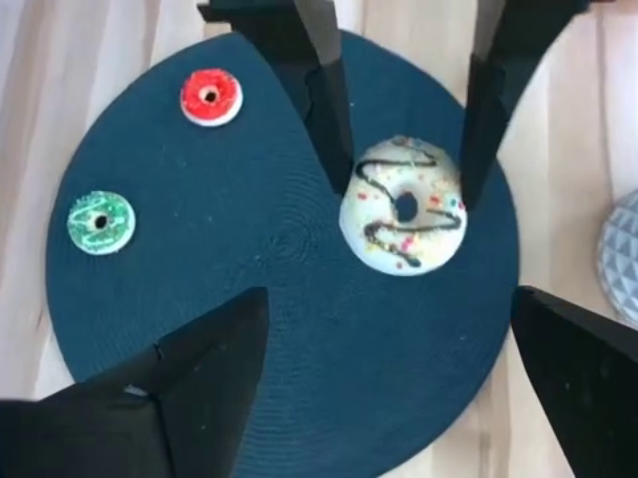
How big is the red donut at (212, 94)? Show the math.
Physical span ≈ 4.9 cm
Edges: (181, 97), (242, 97)
Span in the image = 242 − 181 = 61 px
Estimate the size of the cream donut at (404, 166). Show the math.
Physical span ≈ 4.9 cm
Edges: (385, 272), (428, 144)
Span in the image = √((428 − 385)² + (272 − 144)²) = 135 px
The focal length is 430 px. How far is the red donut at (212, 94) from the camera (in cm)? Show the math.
Distance = focal length × physical span / span in the image = 430 × 4.9 / 61 = 34.5 cm
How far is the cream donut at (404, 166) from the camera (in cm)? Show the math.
Distance = focal length × physical span / span in the image = 430 × 4.9 / 135 = 15.6 cm
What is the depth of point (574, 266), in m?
0.35
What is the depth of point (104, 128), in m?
0.36
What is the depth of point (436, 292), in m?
0.34
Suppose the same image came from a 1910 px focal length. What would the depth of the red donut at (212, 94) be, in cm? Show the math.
Distance = focal length × physical span / span in the image = 1910 × 4.9 / 61 = 153.4 cm
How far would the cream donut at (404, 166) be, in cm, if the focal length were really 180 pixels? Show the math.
Distance = focal length × physical span / span in the image = 180 × 4.9 / 135 = 6.5 cm
